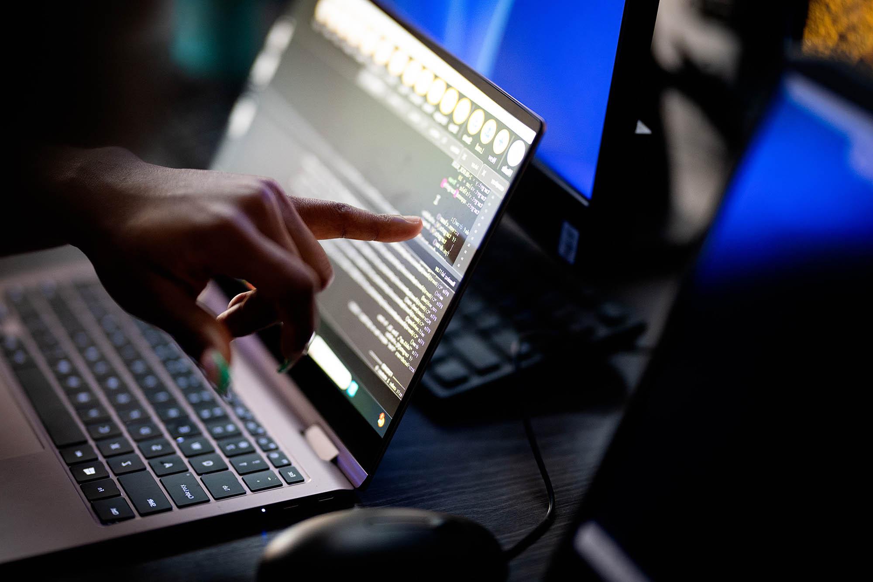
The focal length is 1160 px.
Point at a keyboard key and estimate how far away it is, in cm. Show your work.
Position in the image: (49, 408)
Edges: (22, 369), (74, 444)
Size in pixels = sqrt((74 - 22)^2 + (444 - 369)^2) = 91 px
True size: about 4.6 cm
Distance = focal length * true size / size in pixels = 1160 * 4.6 / 91 = 58.6 cm
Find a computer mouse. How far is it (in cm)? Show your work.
Position in the image: (383, 548)
Edges: (264, 549), (500, 548)
Size in pixels = sqrt((500 - 264)^2 + (549 - 548)^2) = 236 px
True size: about 9.3 cm
Distance = focal length * true size / size in pixels = 1160 * 9.3 / 236 = 45.7 cm
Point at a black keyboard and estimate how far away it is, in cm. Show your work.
Position in the image: (521, 315)
Edges: (423, 376), (613, 301)
Size in pixels = sqrt((613 - 423)^2 + (376 - 301)^2) = 204 px
True size: about 12.0 cm
Distance = focal length * true size / size in pixels = 1160 * 12.0 / 204 = 68.2 cm
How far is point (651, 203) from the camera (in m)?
0.799
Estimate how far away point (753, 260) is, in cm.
42.9
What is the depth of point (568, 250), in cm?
62.4
